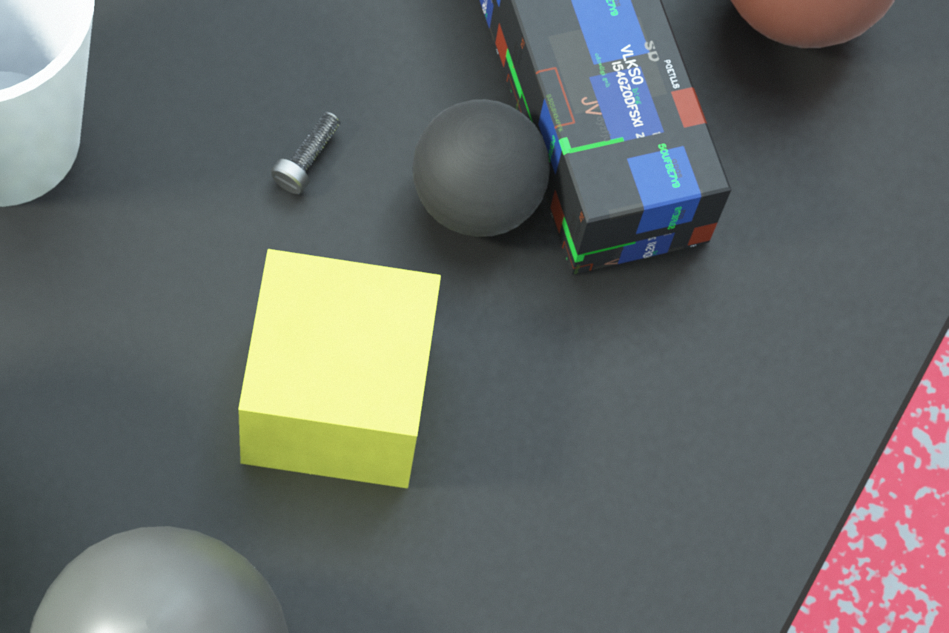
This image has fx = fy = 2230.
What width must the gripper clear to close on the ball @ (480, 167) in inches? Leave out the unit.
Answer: 1.5
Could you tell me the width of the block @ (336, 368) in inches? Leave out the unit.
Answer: 1.9
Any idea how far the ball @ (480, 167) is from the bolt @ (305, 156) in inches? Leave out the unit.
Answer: 2.4
